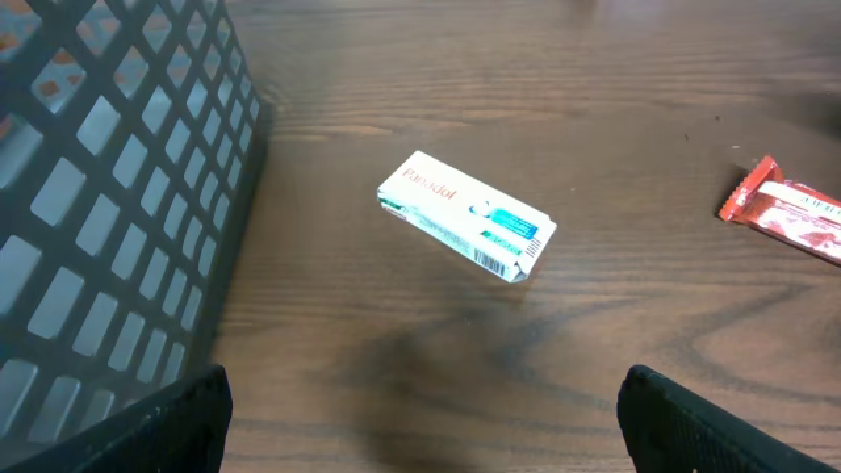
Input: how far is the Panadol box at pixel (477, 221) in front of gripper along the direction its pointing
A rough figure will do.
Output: Looks like 21 centimetres.
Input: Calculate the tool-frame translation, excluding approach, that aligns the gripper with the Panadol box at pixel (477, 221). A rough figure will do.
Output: Move 4 centimetres to the right and 5 centimetres down.
